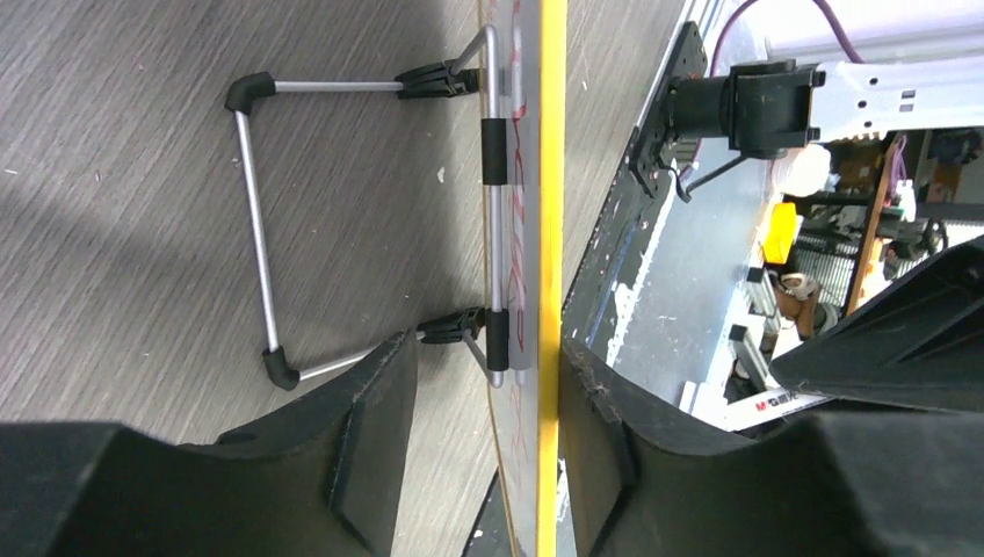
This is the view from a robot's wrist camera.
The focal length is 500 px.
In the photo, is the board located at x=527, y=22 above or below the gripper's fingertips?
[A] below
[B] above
B
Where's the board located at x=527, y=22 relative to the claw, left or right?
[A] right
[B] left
A
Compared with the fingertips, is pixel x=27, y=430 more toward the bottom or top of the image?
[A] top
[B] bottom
B
